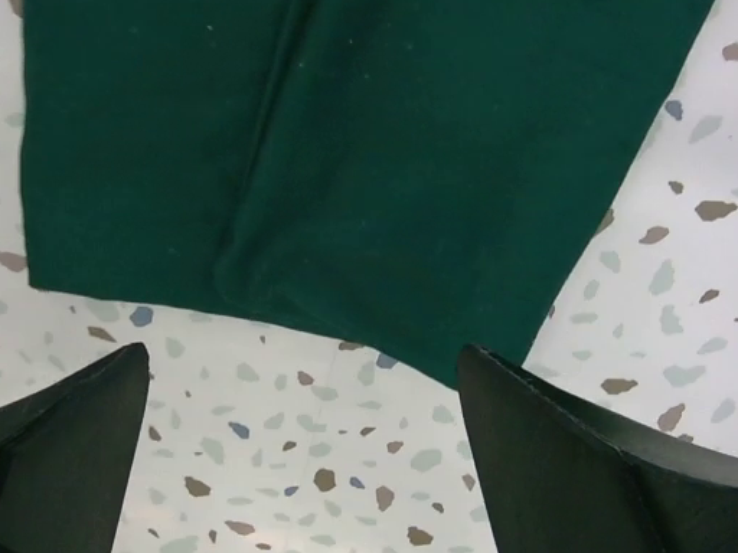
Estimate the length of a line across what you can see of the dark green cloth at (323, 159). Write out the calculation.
Actual span ≈ 27.7 cm
Endpoints: (22, 159), (632, 159)
Span in the image = 632 - 22 = 610 px
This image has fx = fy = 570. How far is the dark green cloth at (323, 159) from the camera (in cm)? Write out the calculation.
Distance = focal length · actual span / span in the image = 570 · 27.7 / 610 = 25.9 cm
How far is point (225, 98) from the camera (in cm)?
24.4
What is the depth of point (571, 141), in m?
0.239
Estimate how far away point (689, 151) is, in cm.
26.9
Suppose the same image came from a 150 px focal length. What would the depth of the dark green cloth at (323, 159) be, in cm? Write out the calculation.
Distance = focal length · actual span / span in the image = 150 · 27.7 / 610 = 6.8 cm
